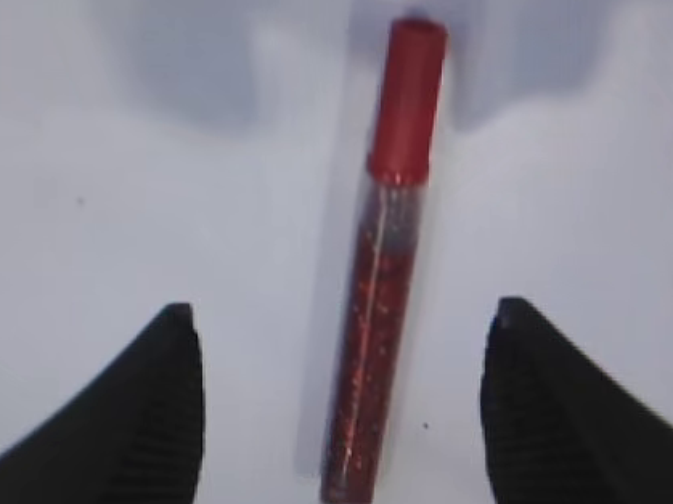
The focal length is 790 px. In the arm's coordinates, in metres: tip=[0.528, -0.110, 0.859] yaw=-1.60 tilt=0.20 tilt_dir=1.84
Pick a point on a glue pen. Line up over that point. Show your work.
Glue pen: at (383, 267)
Spot straight below the gripper: (379, 170)
Error right in the picture: about 0.002 m
Error up in the picture: about -0.023 m
Picture right, in the arm's axes = (cos(yaw), sin(yaw)) = (cos(-1.60), sin(-1.60)) = (-0.029, -1.000)
Picture up, in the arm's axes = (-sin(yaw), cos(yaw)) = (1.000, -0.029)
Move = error right * picture right + error up * picture up = 0.002 * (-0.029, -1.000) + (-0.023) * (1.000, -0.029) = (-0.023, -0.001) m
Target = tip + move = (0.528, -0.110) + (-0.023, -0.001) = (0.505, -0.111) m
Length of the move = sqrt((-0.023)^2 + (-0.001)^2) = 0.023 m
Already lined up (within 0.02 m)? 0.023 >= 0.02, so no
